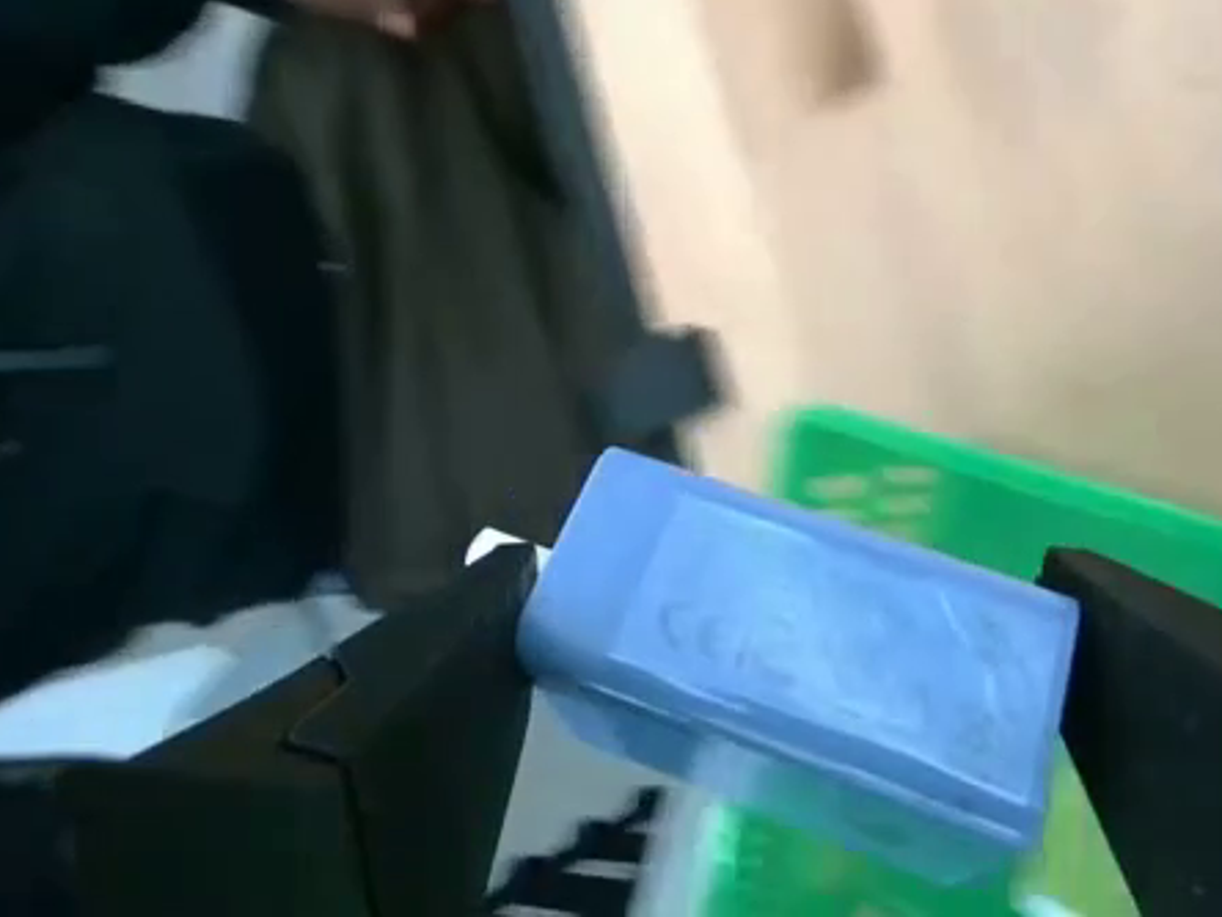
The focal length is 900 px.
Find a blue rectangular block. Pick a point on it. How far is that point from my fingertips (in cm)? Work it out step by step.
Where the fingertips would meet: pixel (780, 579), depth ≈ 10.9 cm
Blue rectangular block: pixel (766, 651), depth ≈ 8.7 cm
Forward = object depth − fingertip depth = 8.7 − 10.9 = -2.2 cm
Right of the fingertips ≈ -0.3 cm
Down from the fingertips ≈ 0.3 cm
Straight-line distance = √(forward² + right² + down²) = √((-2.2)² + (-0.3)² + 0.3²) = 2.2 cm
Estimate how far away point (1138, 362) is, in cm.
18.6
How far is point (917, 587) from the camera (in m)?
0.09
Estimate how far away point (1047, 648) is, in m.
0.09
